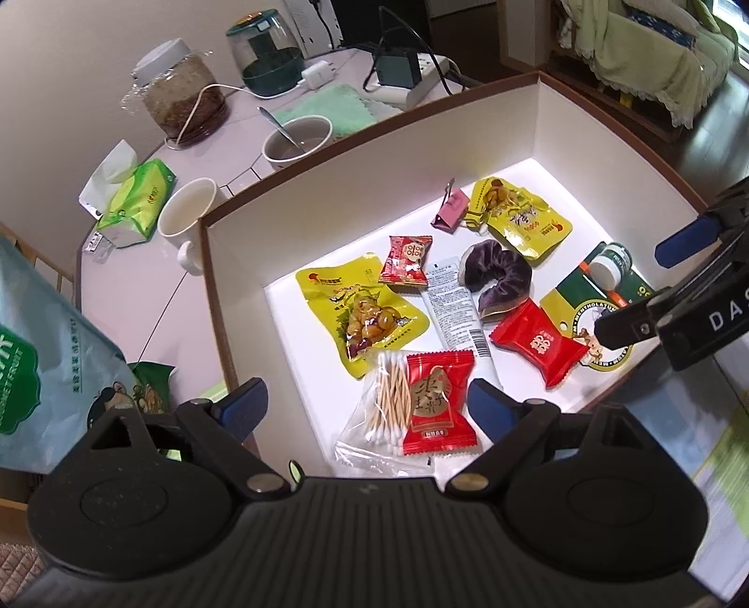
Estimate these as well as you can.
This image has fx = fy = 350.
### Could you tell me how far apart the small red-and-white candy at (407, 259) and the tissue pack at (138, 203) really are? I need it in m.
0.427m

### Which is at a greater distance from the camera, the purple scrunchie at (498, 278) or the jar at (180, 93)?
the jar

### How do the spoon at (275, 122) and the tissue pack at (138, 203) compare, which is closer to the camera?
the spoon

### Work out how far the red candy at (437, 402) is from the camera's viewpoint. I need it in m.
0.220m

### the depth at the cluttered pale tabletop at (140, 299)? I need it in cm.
40.6cm

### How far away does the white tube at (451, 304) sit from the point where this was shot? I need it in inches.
10.9in

